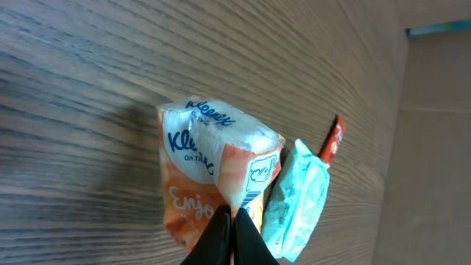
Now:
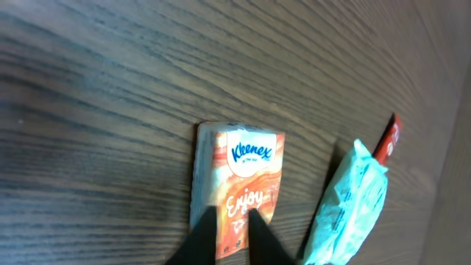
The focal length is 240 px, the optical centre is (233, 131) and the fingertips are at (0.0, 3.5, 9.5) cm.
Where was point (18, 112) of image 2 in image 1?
out of view
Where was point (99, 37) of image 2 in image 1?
[24, 45]
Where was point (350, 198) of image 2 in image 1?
[294, 193]
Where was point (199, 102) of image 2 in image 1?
[136, 106]
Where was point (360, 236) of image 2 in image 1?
[307, 229]
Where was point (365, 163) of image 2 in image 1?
[307, 161]
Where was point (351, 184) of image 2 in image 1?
[294, 180]
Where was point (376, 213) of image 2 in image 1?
[320, 207]
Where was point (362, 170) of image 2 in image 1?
[304, 167]
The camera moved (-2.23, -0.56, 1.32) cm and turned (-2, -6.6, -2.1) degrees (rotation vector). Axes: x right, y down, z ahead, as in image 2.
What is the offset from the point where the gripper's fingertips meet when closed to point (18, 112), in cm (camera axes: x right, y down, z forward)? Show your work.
Same point in image 1: out of view, so can't triangulate
Depth ≈ 9.1 cm
Right of the camera = (x − centre x) × depth / focal length = (18 − 233) × 9.1 / 240 = -8.2 cm
Down from the camera = (y − centre y) × depth / focal length = (112 − 131) × 9.1 / 240 = -0.7 cm
From the fingertips = (right, down, depth) − fingertips = (-8.2, -0.7, 9.1) − (0.0, 3.5, 9.5) = (-8.2, -4.2, -0.4) cm
Between the fingers? no
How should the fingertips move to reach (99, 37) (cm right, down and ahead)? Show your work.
Same point in image 1: (24, 45)
Lens distortion: small
With the camera's turn undone = (24, 45) rotated by (2, 6.6, 2.1) degrees = (69, 37)
Parallax in x = 69 − 99 = -30 px
Pixels from centre = 69 − 233 = -164 px
Depth = (focal length × move right − pixels from centre × move ahead) / parallax = (240 × (-2.23) − (-164) × 1.32) / (-30) = (-535.2 − (-216.48)) / (-30) = -318.72 / (-30) = 10.6 cm
Right of the camera = (x − centre x) × depth / focal length = (99 − 233) × 10.6 / 240 = -5.9 cm
Down from the camera = (y − centre y) × depth / focal length = (37 − 131) × 10.6 / 240 = -4.2 cm
From the fingertips = (right, down, depth) − fingertips = (-5.9, -4.2, 10.6) − (0.0, 3.5, 9.5) = (-5.9, -7.7, 1.1) cm
Between the fingers? no
